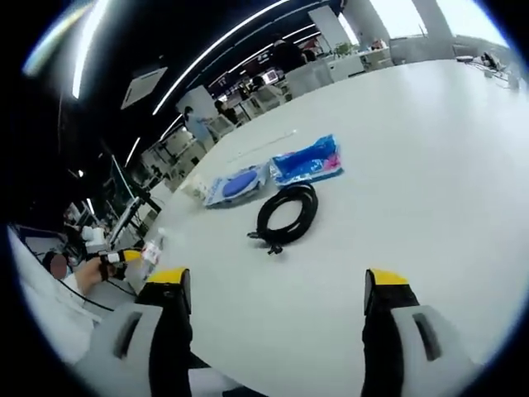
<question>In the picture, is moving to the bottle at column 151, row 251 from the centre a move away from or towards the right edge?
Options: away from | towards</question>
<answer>away from</answer>
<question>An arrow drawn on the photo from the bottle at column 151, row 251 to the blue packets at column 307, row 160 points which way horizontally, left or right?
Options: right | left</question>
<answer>right</answer>
